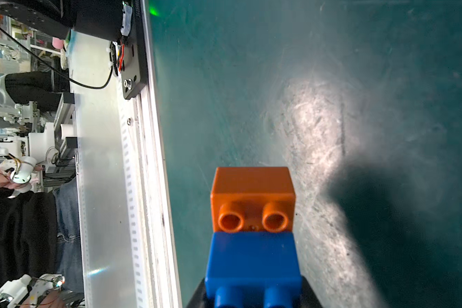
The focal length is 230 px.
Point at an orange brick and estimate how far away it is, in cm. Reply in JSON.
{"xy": [253, 198], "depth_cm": 8.5}
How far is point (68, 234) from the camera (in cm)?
80.8
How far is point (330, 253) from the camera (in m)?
0.13
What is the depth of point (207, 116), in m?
0.20
